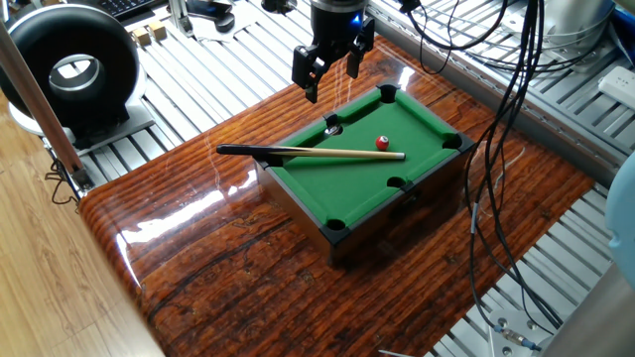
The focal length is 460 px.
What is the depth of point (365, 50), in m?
0.73
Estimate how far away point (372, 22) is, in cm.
68.6
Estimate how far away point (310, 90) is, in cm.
69.7
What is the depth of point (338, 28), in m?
0.62
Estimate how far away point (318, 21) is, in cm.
62.0
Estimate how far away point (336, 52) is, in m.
0.66
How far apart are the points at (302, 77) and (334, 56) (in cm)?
5.8
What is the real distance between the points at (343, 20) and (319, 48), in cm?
5.6
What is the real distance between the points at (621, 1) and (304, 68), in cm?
38.5
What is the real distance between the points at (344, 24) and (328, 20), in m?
0.02
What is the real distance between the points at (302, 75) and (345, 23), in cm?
9.6
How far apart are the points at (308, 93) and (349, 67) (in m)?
0.10
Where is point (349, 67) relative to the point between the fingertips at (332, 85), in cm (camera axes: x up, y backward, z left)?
3.2, -1.2, -2.8
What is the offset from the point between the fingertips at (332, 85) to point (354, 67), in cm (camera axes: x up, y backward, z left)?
2.9, -0.2, -3.5
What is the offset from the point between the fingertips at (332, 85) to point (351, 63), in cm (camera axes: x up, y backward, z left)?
3.6, -0.3, -3.1
